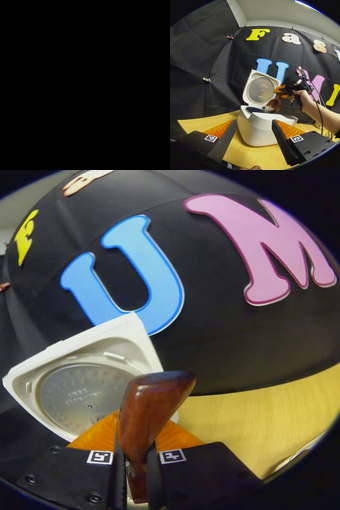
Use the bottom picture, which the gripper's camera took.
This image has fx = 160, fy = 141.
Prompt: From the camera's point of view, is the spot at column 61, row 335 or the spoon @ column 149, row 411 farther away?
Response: The spot at column 61, row 335

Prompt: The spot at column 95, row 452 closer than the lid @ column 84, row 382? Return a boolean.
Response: True

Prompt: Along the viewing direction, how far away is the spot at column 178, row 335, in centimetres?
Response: About 36.2 cm

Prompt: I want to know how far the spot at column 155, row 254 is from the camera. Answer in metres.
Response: About 0.265 m

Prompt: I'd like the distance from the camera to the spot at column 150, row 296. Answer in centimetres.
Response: About 31.8 cm

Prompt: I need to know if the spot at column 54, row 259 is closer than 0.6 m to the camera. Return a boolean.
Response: True

